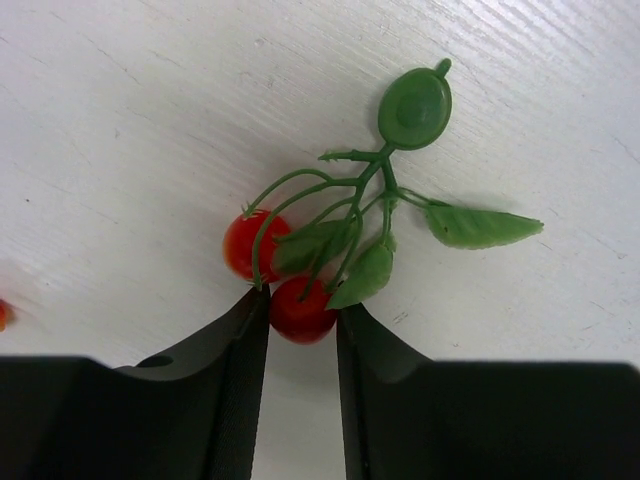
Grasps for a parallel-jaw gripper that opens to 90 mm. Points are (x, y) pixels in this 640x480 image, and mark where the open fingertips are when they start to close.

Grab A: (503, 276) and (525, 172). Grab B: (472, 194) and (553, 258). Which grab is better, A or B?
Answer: A

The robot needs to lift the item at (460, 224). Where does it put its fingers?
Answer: [[462, 273], [494, 175]]

